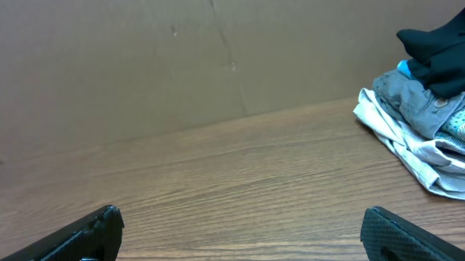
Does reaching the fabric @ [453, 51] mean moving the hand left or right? Right
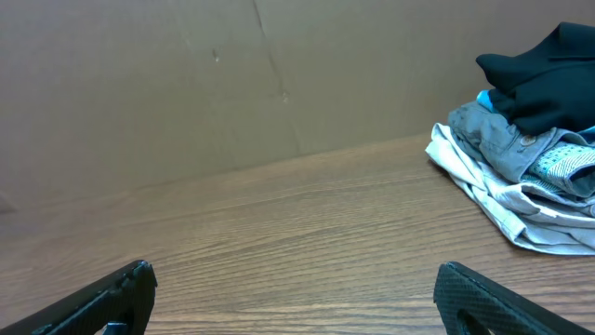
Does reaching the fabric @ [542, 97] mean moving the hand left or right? Right
